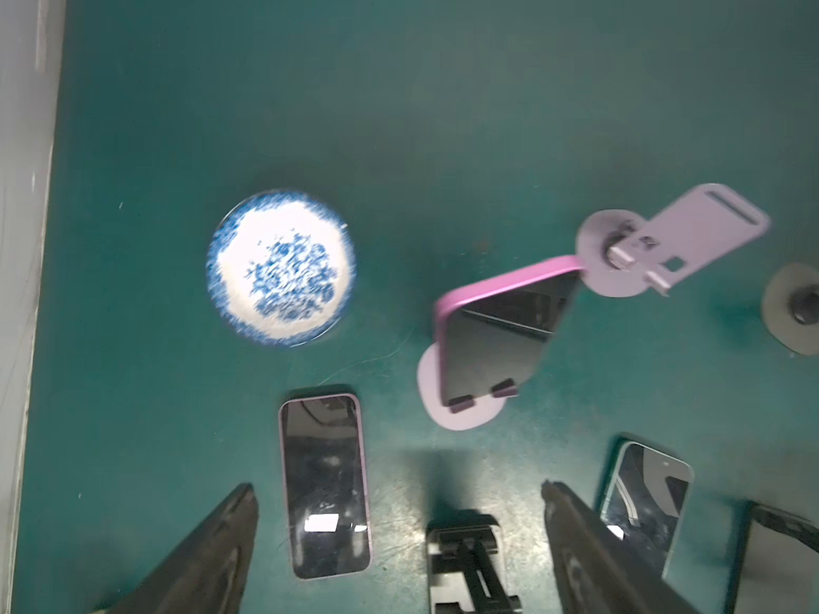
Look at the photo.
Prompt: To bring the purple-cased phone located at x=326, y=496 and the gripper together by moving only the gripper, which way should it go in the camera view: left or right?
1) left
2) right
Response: 1

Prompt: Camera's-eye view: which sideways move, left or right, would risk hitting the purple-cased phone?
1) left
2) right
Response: 1

